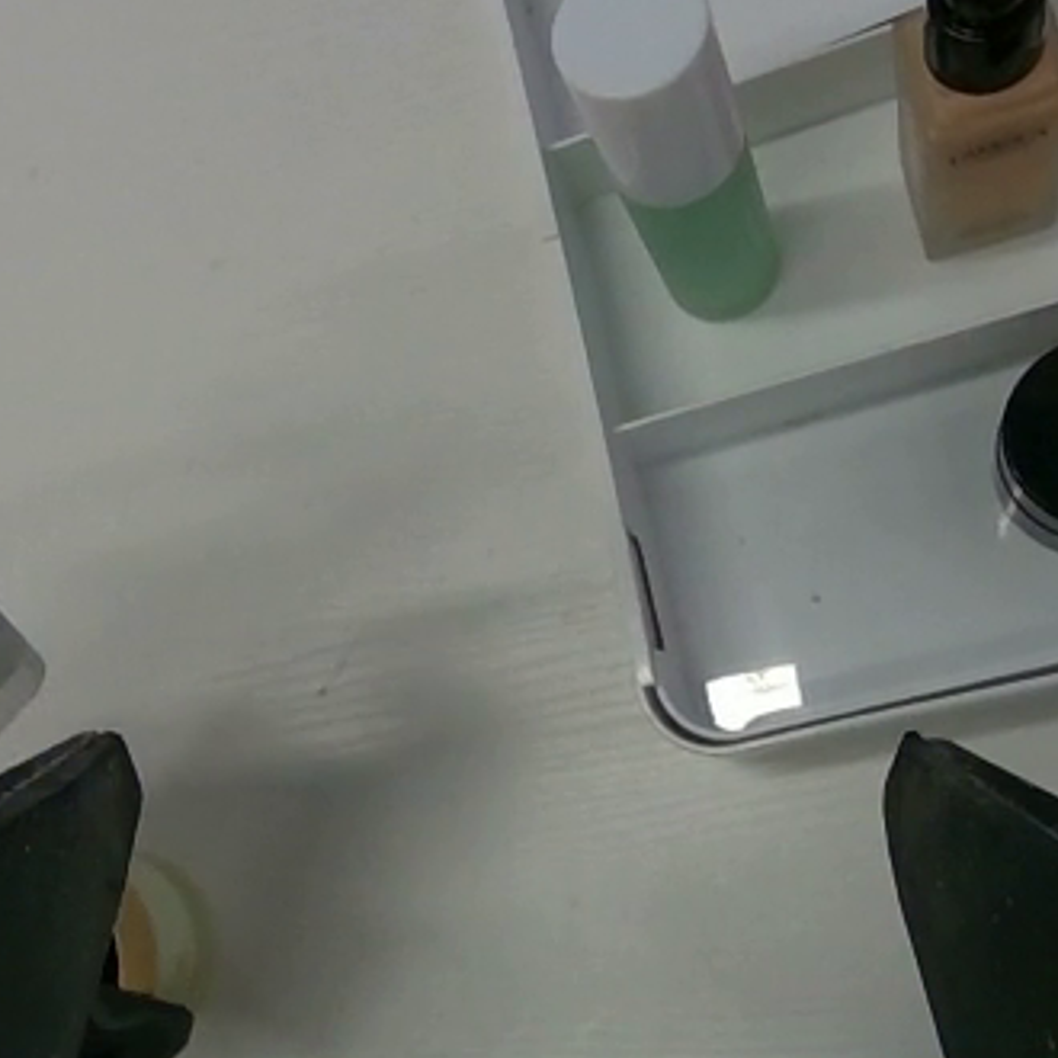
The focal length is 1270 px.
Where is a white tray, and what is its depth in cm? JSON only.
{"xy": [867, 565], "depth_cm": 31.7}
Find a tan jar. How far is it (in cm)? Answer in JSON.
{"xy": [165, 924], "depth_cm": 36.1}
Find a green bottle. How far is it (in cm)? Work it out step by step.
Location: (681, 155)
Edge pixels: (605, 162), (739, 117)
Size in pixels = √((739 - 605)² + (162 - 117)²) = 141 px
Actual size ≈ 2.9 cm
Distance from the camera = focal length × actual size / size in pixels = 1270 × 2.9 / 141 = 26.1 cm
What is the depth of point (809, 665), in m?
0.317
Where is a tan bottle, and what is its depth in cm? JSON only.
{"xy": [985, 113], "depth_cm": 26.1}
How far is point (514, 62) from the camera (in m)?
0.334
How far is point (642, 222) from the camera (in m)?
0.287
